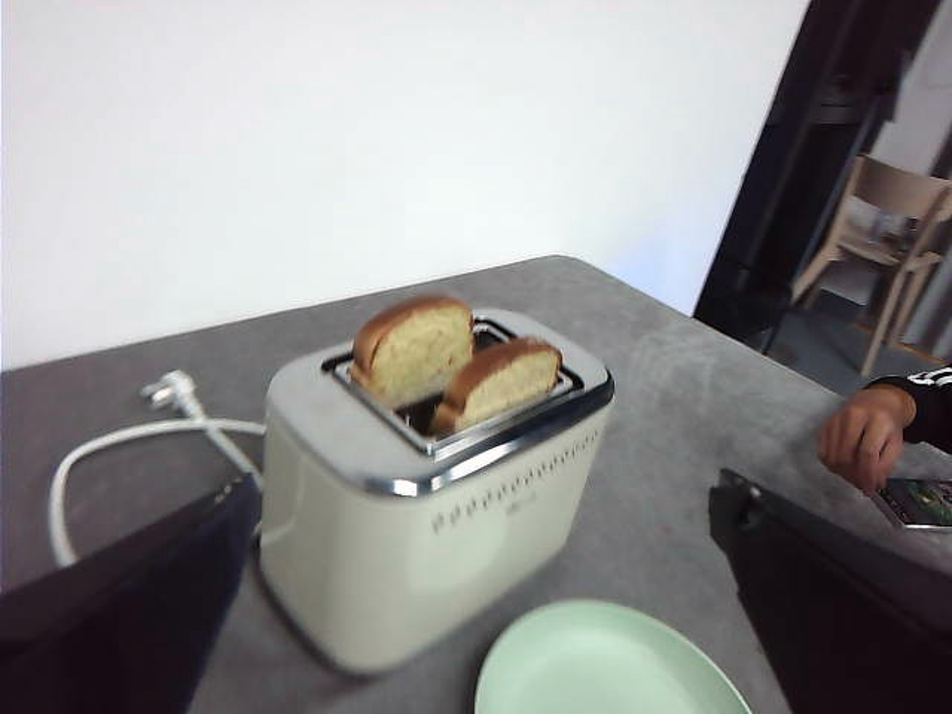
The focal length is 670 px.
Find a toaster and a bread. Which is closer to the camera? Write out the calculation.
Toaster: at (397, 528), depth ≈ 39.4 cm
Bread: at (414, 345), depth ≈ 47.6 cm
Compare the depths: 39.4 < 47.6
Closer to the camera: toaster
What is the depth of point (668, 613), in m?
0.57
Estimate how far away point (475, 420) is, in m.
0.44
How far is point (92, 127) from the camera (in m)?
0.63
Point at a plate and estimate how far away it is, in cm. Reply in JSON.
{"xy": [576, 655], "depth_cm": 50.3}
